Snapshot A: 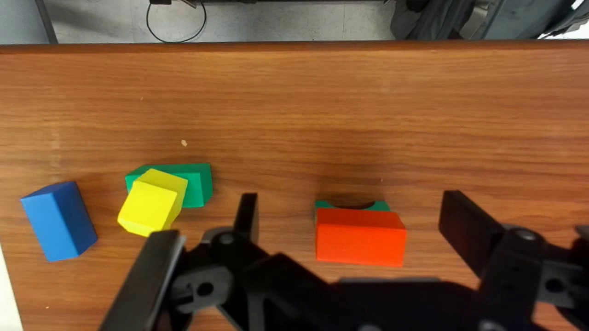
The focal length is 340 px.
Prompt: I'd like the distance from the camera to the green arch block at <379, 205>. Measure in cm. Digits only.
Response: 28.6

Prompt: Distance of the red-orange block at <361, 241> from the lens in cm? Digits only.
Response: 24.0

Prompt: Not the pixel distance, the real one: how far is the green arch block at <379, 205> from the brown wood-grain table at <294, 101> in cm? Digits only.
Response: 11.3

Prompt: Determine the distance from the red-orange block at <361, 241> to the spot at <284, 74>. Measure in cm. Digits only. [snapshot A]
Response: 14.1

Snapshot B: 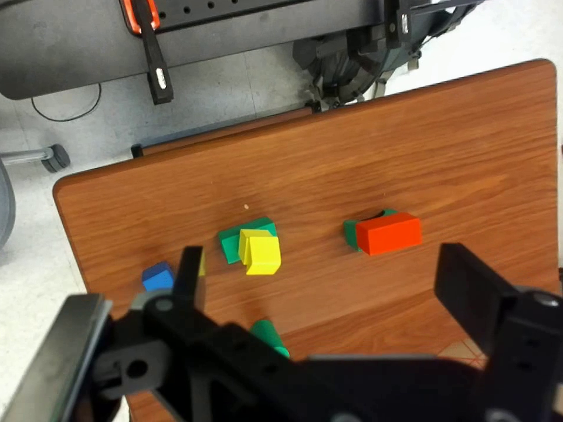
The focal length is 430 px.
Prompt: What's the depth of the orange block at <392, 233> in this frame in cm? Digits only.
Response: 48.4

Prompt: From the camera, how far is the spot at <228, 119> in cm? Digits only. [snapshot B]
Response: 124.4

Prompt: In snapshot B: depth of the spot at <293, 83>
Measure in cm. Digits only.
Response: 127.2

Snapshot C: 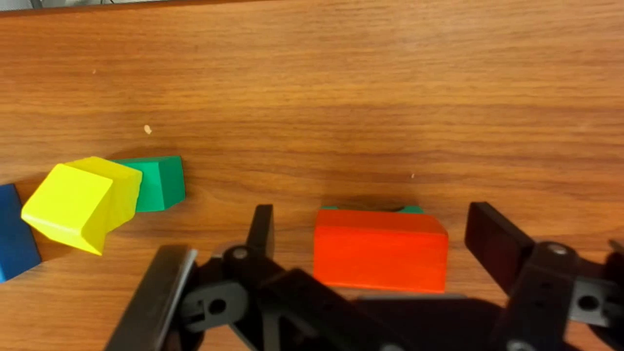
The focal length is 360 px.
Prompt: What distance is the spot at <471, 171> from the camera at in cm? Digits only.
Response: 21.7

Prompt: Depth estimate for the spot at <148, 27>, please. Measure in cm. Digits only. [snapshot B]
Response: 43.0

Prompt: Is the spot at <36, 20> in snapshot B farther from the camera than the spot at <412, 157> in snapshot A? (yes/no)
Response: yes

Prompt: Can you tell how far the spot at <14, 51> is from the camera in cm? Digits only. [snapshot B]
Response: 42.3

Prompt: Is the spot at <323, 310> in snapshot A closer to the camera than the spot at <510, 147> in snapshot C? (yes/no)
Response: yes

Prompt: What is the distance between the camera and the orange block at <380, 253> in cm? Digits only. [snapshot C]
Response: 17.4

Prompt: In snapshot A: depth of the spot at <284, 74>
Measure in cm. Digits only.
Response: 26.7

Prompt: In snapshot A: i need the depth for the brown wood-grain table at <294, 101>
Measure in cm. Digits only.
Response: 27.3

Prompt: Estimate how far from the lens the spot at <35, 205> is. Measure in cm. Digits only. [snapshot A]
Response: 27.4

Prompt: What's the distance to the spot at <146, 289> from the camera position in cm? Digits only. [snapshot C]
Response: 9.6

